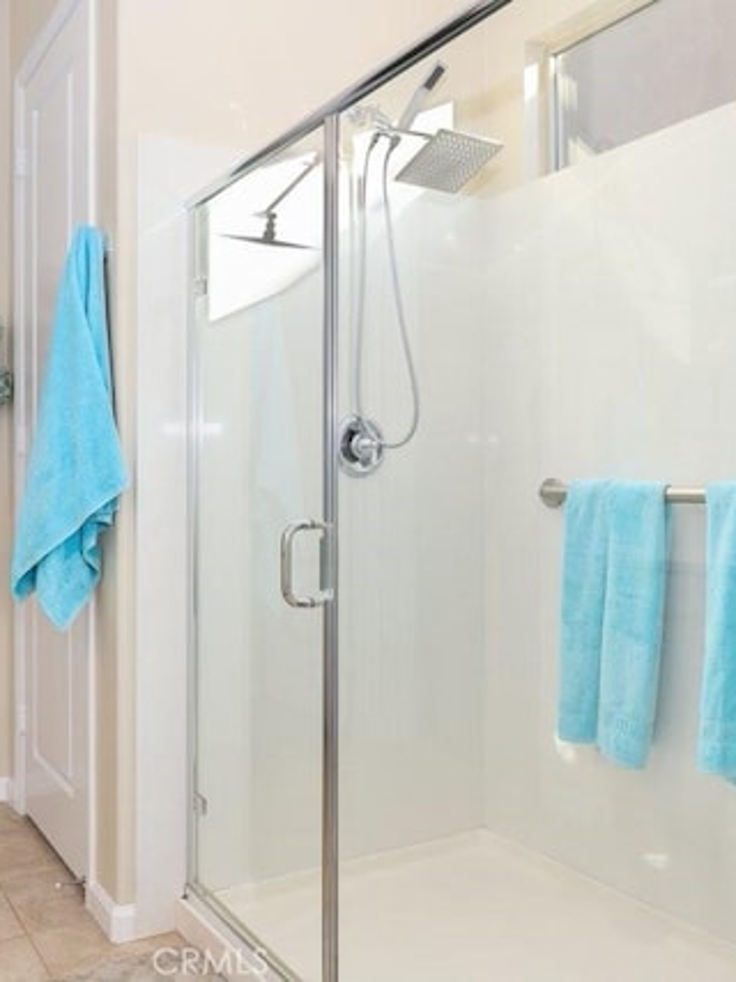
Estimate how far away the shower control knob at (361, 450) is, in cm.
191.9
